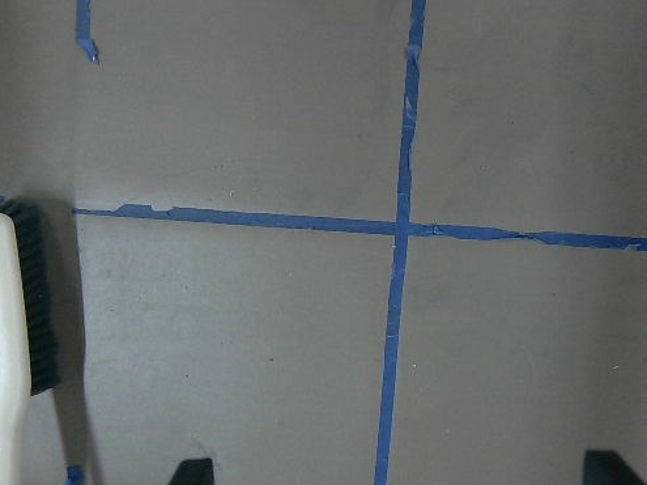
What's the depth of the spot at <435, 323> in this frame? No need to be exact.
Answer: approx. 47 cm
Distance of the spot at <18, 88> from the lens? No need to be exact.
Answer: approx. 46 cm
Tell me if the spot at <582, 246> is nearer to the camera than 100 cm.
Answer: yes
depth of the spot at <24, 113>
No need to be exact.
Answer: approx. 46 cm
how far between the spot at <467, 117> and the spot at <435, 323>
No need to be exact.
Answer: approx. 16 cm
